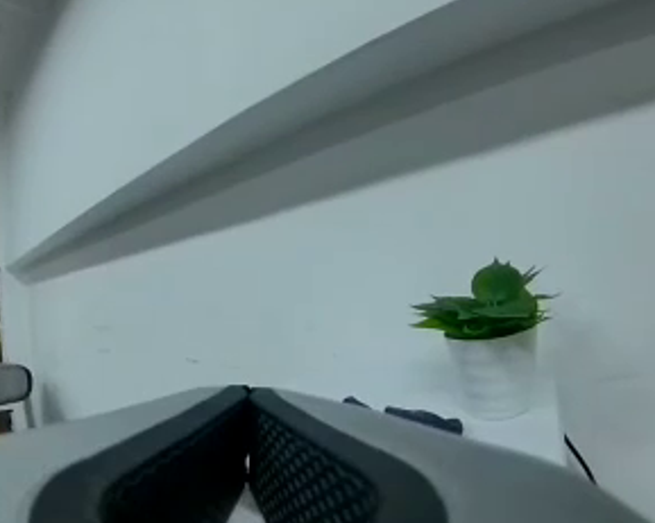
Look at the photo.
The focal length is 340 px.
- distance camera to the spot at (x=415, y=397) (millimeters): 574
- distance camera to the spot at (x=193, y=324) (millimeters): 881
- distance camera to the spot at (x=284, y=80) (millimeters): 490
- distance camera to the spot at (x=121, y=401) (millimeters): 1158
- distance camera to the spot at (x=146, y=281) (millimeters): 1011
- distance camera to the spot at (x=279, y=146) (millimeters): 700
